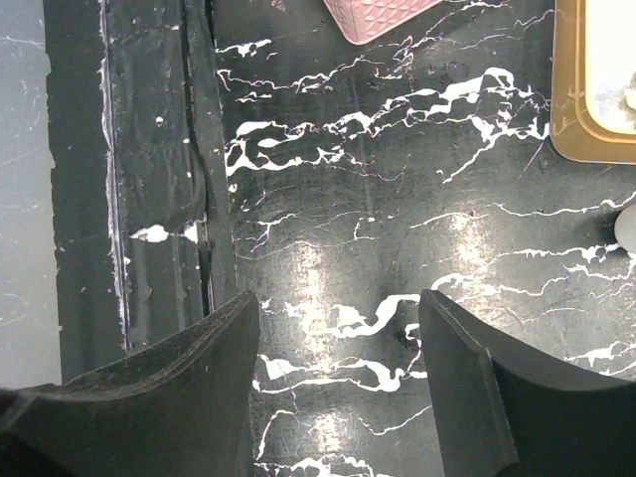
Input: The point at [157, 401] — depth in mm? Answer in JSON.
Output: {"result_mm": 67}
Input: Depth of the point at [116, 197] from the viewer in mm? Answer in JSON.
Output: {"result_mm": 346}
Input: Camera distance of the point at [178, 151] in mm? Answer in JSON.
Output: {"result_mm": 344}
